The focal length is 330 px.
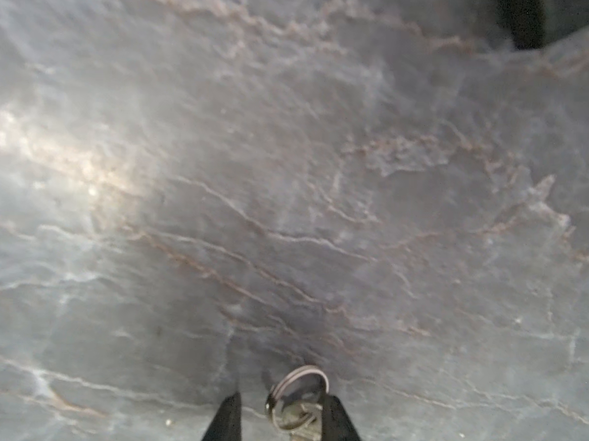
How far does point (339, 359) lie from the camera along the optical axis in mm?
98

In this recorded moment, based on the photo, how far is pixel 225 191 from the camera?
73mm

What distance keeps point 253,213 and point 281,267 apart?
0.02m

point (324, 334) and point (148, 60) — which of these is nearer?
point (148, 60)

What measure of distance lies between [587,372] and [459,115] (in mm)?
110

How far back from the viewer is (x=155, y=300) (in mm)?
80

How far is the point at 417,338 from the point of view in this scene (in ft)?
0.33

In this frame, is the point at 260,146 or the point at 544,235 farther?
the point at 544,235

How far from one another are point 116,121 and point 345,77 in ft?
0.15

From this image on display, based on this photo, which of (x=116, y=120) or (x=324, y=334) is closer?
(x=116, y=120)

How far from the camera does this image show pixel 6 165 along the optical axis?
0.06 meters

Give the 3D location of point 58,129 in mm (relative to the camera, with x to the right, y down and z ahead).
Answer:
(-46, -16, 62)

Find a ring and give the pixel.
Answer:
[297,382]

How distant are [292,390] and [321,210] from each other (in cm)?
5.6

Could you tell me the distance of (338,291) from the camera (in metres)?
0.09

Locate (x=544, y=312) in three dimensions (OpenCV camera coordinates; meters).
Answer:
(0.078, 0.027, 0.106)

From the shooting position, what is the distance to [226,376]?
0.09 metres

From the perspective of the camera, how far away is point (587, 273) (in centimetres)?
10.2
